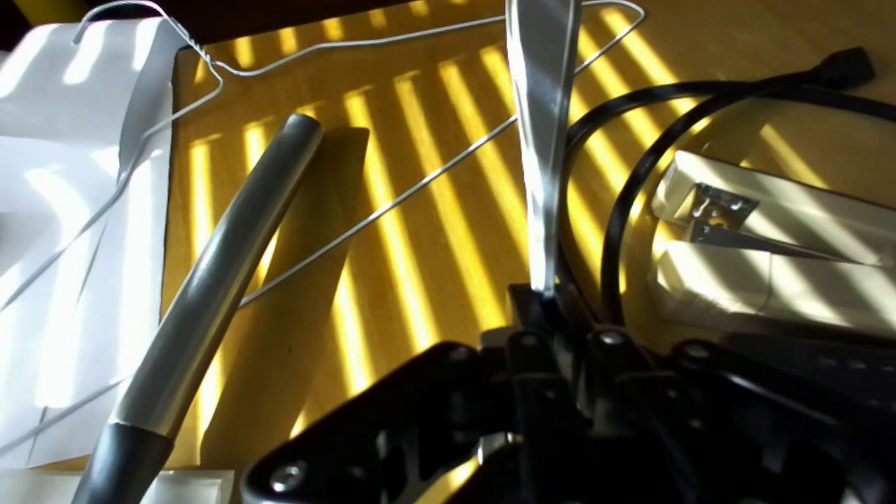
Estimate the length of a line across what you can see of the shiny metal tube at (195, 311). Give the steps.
Physical size ≈ 2.1 cm
Edges: (174, 299), (226, 328)
Size in the image = √((226 − 174)² + (328 − 299)²) = 60 px
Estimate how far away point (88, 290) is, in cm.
22.6
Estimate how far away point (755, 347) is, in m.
0.178
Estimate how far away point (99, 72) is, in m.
0.278
